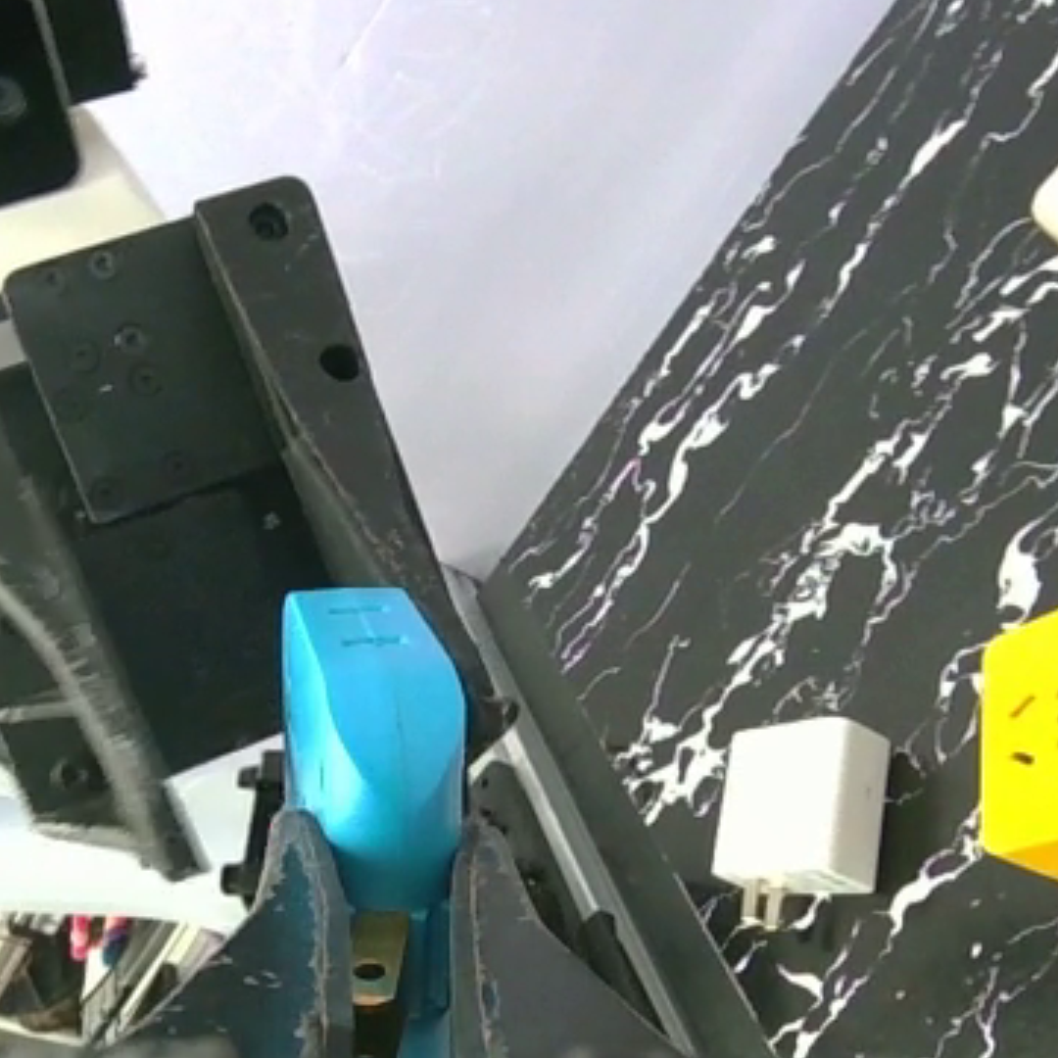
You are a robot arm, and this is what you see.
Question: Would the white plug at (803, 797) be on the right or left hand side of a person looking over the camera's shoulder?
Answer: right

Question: With the gripper at the image centre, which of its sides is less likely to bump the white plug, left or right?
Answer: left

